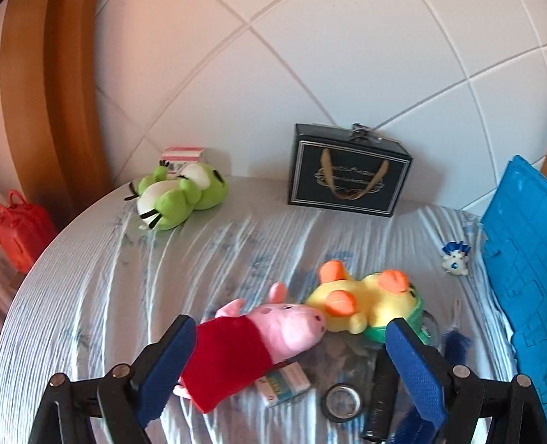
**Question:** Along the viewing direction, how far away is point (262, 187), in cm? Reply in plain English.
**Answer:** Seen from the camera, point (262, 187) lies at a depth of 66.7 centimeters.

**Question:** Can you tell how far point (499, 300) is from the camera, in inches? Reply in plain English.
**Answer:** In this image, the depth of point (499, 300) is roughly 14.1 inches.

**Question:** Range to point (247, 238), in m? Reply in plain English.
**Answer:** Point (247, 238) sits 0.500 meters from the camera.

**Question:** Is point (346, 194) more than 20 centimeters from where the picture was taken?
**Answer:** yep

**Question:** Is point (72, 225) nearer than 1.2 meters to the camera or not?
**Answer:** yep

